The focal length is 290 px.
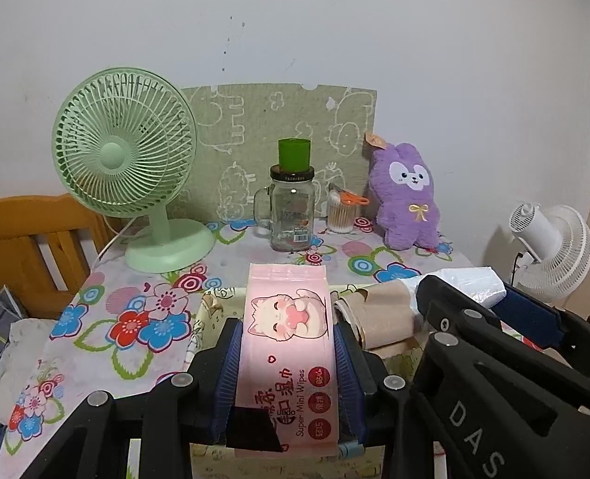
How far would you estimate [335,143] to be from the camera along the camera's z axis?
0.570 meters

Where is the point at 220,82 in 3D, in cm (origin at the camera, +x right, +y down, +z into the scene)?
(-14.0, -30.4, 48.0)

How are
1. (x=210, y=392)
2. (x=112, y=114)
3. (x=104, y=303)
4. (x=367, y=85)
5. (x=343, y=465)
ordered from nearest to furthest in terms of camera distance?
(x=210, y=392)
(x=343, y=465)
(x=112, y=114)
(x=104, y=303)
(x=367, y=85)

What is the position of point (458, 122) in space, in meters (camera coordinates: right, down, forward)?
(0.389, -0.282, 0.564)

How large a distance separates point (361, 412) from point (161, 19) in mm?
637

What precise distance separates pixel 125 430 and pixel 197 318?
16.8 centimetres

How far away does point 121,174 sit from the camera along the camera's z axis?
12.41 inches

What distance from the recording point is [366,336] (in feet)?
0.385

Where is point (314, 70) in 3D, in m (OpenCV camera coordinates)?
(0.040, -0.330, 0.490)

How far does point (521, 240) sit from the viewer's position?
1.896ft

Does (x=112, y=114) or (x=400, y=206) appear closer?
(x=112, y=114)

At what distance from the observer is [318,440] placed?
0.289 ft

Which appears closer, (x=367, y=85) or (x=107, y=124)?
(x=107, y=124)

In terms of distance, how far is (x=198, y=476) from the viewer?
0.175m

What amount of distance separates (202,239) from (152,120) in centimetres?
25.7

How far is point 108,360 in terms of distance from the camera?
275 mm

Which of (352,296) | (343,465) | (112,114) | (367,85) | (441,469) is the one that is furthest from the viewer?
(367,85)

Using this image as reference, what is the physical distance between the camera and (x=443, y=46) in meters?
0.471

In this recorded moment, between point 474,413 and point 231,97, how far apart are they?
574 mm

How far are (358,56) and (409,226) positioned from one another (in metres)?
0.353

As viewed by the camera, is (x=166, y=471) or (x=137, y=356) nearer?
(x=166, y=471)

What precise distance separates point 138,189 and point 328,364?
0.341 meters

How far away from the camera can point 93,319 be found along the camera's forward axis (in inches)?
12.98
